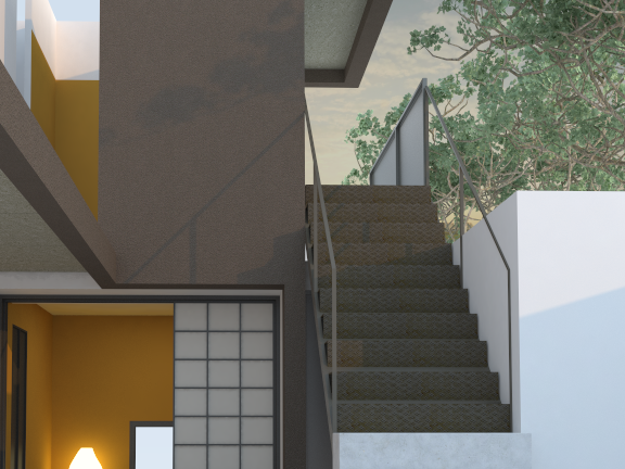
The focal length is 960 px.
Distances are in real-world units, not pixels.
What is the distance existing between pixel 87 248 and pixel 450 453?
276 cm

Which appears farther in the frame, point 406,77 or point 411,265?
point 406,77

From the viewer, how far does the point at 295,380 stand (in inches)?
313

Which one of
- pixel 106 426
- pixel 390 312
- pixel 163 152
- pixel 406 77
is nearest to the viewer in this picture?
pixel 390 312

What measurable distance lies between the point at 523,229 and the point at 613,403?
1.21 metres

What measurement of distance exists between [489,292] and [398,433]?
1.48 m

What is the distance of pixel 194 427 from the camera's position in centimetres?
855

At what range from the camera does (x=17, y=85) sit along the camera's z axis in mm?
11822

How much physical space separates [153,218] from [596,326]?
3780 mm

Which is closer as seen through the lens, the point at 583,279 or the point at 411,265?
the point at 583,279

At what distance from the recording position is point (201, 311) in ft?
28.8

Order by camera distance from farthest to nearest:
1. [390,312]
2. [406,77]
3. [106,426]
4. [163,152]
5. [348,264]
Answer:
[406,77]
[106,426]
[163,152]
[348,264]
[390,312]

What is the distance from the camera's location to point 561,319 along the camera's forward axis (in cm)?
606

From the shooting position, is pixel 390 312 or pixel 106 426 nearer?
pixel 390 312

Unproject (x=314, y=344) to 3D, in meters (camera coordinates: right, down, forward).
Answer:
(0.02, 0.97, 8.44)

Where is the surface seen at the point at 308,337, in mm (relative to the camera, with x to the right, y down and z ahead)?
(-32, 903, 8452)

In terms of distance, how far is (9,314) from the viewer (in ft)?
29.4

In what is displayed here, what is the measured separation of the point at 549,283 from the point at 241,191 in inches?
120

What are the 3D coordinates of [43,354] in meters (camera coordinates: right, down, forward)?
(-3.05, 1.34, 10.65)

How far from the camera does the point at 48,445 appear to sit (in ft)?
35.3

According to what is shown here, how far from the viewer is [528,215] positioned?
6170 millimetres

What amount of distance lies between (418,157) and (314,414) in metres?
2.68

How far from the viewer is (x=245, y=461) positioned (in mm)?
8524
